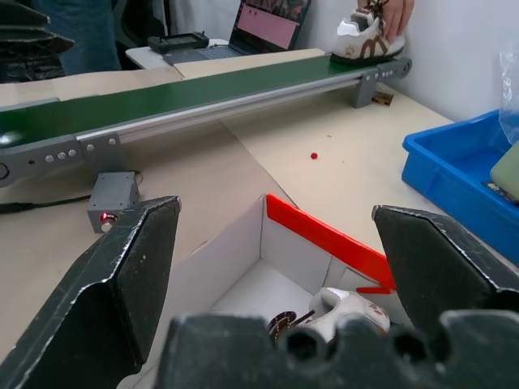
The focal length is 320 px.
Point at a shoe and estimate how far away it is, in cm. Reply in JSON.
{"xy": [361, 44], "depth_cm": 55.5}
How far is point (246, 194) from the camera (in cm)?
39.1
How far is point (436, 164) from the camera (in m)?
0.372
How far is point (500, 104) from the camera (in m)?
0.462
